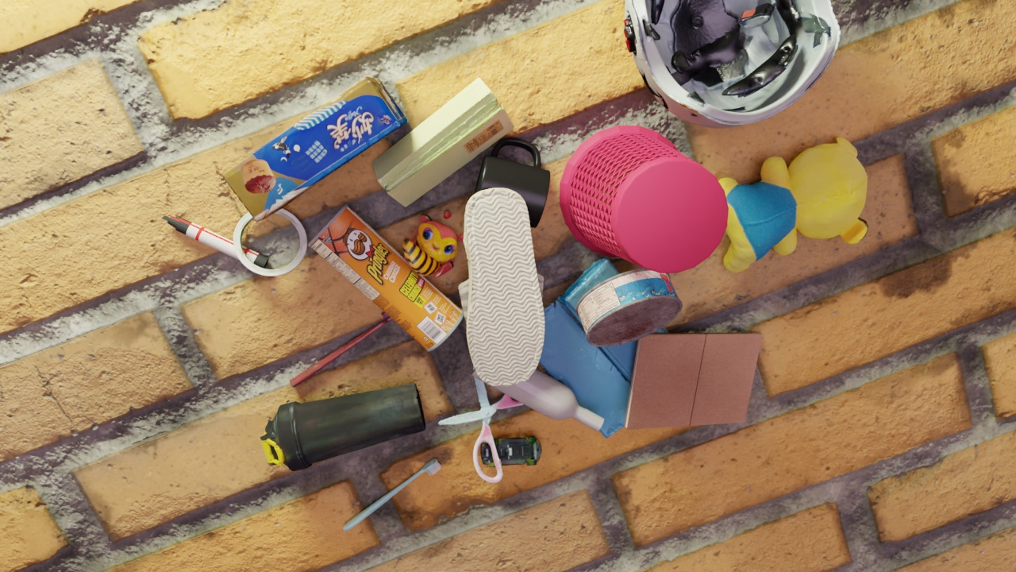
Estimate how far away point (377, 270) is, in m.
0.945
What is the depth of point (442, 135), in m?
0.906
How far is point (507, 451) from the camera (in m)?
1.060
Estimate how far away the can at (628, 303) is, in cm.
94.3
